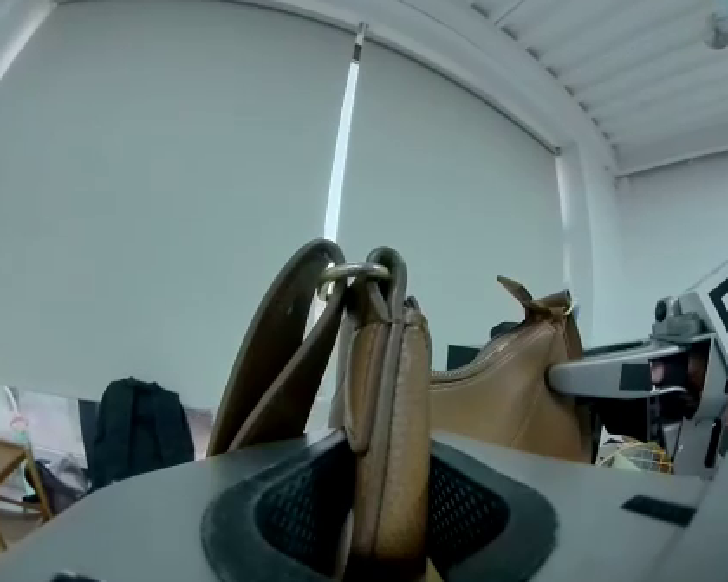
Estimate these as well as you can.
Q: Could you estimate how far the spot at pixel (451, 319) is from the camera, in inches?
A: 48 inches
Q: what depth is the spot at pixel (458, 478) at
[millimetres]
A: 64 millimetres
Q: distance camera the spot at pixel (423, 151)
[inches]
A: 48 inches
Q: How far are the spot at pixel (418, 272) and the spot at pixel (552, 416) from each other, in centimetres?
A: 101 centimetres
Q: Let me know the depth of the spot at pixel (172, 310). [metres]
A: 0.77 metres
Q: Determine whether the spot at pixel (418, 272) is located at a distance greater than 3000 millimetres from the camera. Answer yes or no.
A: no
